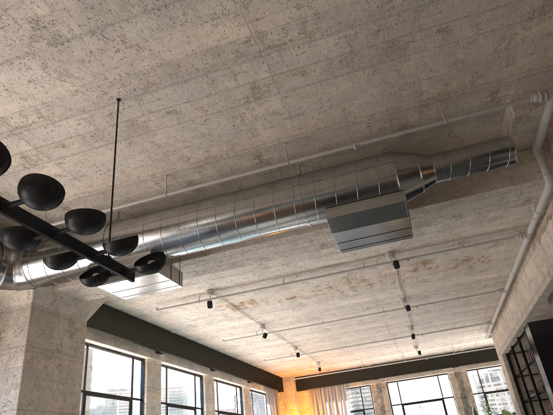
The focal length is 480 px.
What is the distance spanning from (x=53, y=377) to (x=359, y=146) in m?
4.00

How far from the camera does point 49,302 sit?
5273mm

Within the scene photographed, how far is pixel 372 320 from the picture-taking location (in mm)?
9424

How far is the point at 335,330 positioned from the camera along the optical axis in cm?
985

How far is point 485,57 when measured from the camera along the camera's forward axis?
3.46m

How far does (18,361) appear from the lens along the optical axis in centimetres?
479

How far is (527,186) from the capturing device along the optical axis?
427 cm

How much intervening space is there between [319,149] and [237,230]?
1022 millimetres

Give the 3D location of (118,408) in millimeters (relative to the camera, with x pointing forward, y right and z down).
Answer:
(7066, -2331, 2960)

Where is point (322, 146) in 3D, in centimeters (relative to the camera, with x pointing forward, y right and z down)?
(422, 40, -54)

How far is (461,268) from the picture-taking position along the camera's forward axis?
282 inches

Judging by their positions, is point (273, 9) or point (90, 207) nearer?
point (273, 9)

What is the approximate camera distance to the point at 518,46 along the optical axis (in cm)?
340

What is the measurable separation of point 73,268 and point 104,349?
9.69 ft

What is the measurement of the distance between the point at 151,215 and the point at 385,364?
1032 cm

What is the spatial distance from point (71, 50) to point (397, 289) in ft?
20.4

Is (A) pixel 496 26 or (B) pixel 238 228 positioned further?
(B) pixel 238 228

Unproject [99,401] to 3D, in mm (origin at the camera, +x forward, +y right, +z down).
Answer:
(6699, -2474, 2708)

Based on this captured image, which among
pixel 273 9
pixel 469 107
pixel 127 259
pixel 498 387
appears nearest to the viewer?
pixel 273 9

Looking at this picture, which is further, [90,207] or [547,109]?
[90,207]

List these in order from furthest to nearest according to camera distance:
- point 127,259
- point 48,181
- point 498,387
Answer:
point 498,387, point 127,259, point 48,181

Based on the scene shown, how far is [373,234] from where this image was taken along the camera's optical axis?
13.7 ft

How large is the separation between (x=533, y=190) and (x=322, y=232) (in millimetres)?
1957
